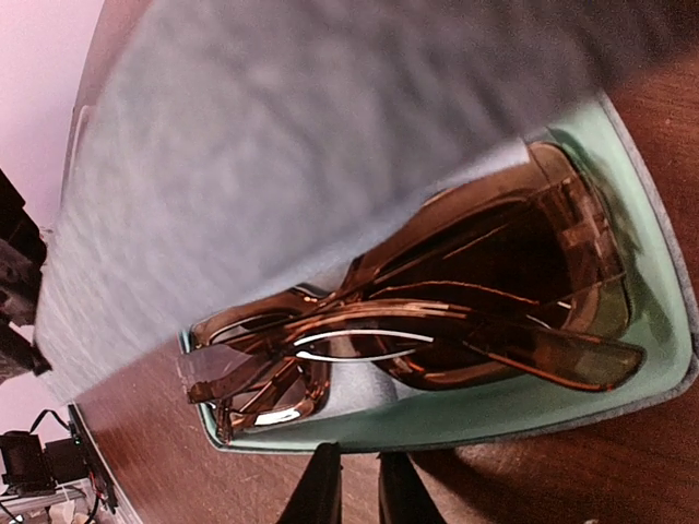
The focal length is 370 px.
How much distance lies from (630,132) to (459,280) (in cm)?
5.1

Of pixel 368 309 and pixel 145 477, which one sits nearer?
pixel 368 309

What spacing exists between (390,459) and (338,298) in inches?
1.68

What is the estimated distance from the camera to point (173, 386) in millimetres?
182

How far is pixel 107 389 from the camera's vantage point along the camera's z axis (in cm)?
27.8

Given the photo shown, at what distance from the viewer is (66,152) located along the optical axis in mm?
427

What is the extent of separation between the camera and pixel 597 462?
2.55 inches

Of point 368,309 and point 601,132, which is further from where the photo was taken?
point 368,309

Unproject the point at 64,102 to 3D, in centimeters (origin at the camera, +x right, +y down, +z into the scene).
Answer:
(-45.1, -24.5, 41.7)

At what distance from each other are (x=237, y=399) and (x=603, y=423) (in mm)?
104

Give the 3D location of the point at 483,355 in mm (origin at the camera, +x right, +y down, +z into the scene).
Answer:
(28, 21, 77)

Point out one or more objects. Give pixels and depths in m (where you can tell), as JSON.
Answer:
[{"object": "thin reddish-brown sunglasses", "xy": [437, 328], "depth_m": 0.081}, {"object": "case lid", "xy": [306, 141]}]

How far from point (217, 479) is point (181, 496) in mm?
71

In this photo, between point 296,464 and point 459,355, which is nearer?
point 459,355

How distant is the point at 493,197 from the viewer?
0.075m

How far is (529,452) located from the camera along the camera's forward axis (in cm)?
7.5

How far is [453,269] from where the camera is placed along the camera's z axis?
8.0 centimetres

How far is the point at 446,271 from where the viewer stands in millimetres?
81
